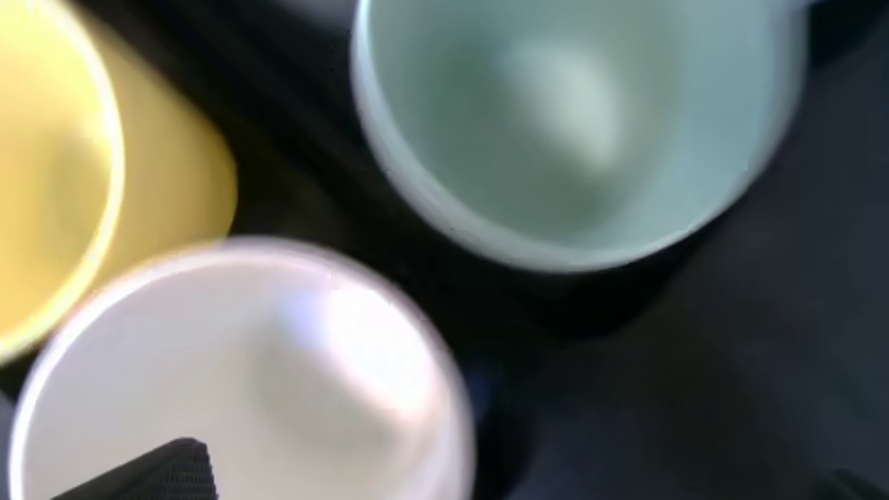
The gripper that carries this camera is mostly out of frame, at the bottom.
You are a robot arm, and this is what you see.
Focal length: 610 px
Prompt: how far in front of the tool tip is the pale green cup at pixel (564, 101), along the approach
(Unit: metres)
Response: 0.121

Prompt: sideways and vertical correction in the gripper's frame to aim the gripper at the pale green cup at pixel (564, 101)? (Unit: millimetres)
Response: right by 15 and up by 34

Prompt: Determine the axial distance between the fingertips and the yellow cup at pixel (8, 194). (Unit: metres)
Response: 0.080

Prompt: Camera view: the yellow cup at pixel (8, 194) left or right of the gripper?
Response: left

